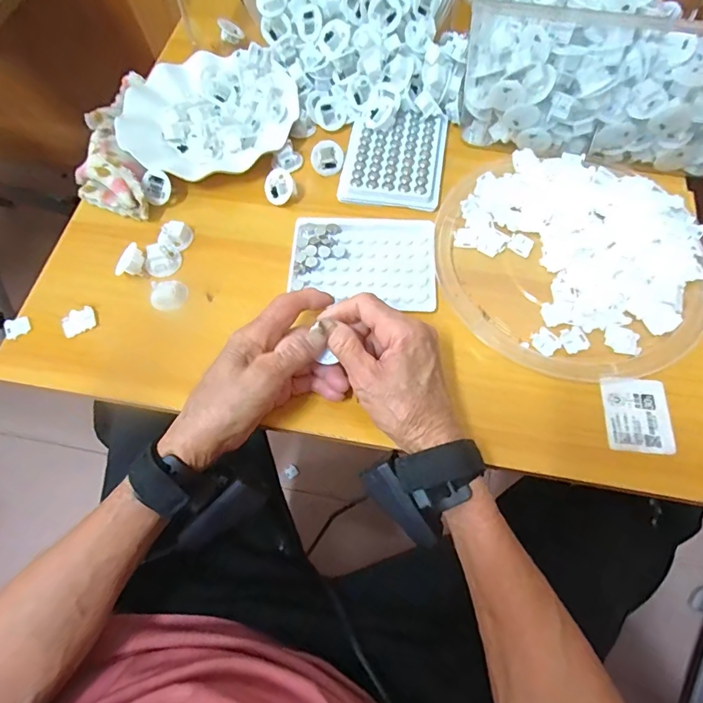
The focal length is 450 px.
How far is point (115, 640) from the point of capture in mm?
317

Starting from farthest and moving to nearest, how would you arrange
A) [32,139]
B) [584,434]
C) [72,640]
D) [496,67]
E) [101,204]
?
[32,139], [101,204], [496,67], [584,434], [72,640]

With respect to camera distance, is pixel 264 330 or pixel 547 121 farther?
pixel 547 121

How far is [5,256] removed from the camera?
1.05m

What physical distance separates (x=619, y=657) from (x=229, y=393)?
2.728 ft

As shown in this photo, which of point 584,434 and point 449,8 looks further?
point 449,8

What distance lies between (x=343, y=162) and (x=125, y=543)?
1.214 feet

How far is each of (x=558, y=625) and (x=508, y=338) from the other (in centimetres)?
20.6

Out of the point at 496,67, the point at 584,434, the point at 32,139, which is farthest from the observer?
the point at 32,139

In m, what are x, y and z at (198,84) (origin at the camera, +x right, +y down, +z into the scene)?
(-0.157, -0.275, 0.462)

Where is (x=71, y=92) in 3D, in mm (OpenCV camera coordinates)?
(-651, -604, 1045)

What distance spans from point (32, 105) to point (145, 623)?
3.694 ft

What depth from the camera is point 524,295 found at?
15.22 inches

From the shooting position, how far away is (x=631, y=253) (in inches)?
15.37

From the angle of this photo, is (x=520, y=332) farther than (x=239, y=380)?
Yes

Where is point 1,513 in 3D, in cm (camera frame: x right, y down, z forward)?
(-64.3, 29.8, 82.5)

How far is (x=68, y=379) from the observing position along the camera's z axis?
40.1cm

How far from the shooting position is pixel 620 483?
0.33m

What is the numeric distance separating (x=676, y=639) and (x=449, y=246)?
29.02 inches

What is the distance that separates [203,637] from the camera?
1.100 feet

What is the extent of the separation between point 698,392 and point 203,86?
53.0 centimetres

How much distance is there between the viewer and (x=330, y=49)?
0.43 metres

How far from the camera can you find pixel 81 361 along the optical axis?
1.327 ft
